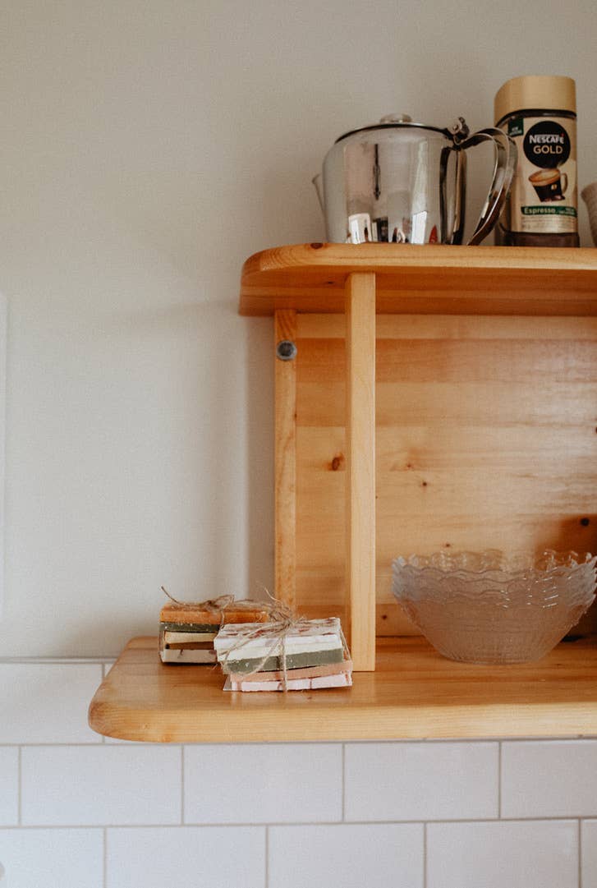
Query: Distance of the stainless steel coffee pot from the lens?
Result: 4.0 ft
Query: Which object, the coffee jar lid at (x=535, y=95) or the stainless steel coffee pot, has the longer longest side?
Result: the stainless steel coffee pot
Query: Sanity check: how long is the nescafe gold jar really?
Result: 0.5 ft
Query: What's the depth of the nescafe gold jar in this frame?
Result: 4.2 ft
